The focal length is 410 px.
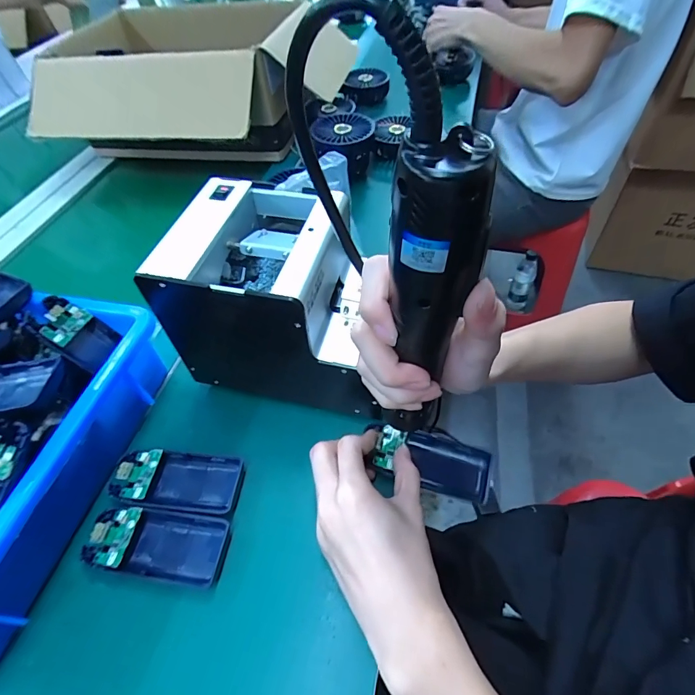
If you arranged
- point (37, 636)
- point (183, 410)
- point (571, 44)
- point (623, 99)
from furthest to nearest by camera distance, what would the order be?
point (623, 99) > point (571, 44) > point (183, 410) > point (37, 636)

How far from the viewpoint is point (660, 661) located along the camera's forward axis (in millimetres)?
300

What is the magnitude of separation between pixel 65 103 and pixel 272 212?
1.785ft

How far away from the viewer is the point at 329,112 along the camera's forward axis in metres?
0.682

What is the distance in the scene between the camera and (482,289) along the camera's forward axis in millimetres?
180

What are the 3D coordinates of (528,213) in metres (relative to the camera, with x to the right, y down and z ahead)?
(0.402, -0.297, 0.912)

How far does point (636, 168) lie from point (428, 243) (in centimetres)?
138.7

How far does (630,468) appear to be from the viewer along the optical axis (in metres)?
1.089

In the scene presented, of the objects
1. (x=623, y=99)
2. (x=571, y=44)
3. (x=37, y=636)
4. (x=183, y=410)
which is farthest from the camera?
(x=623, y=99)

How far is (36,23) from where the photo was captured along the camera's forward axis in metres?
1.227

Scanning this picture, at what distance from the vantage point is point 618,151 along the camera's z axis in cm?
81.3

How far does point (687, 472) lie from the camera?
1048mm

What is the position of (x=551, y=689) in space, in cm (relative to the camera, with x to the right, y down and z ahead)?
(16.7, 28.1, 33.7)

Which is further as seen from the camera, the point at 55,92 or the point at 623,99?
the point at 623,99

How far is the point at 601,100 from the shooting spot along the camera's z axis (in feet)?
2.441

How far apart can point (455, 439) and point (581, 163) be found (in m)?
0.750

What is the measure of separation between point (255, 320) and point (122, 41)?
0.816 meters

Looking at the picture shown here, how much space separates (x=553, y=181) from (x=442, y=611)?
2.812 feet

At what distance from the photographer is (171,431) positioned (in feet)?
1.230

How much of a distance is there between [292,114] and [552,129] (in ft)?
2.746

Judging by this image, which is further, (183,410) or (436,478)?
(183,410)

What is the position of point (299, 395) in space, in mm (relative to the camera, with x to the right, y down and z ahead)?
(-43, 42, 363)

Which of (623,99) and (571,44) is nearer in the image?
(571,44)
